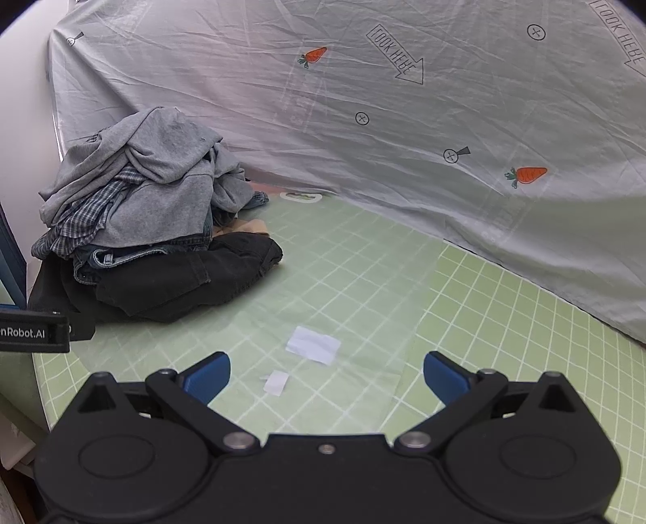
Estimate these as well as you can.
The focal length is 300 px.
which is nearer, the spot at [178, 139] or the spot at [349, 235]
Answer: spot at [178, 139]
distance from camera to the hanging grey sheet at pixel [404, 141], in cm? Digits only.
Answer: 54.1
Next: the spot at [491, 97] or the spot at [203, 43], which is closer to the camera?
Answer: spot at [491, 97]
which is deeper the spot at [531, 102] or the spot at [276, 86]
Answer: spot at [276, 86]
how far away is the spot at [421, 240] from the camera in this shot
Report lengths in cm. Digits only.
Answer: 56.7
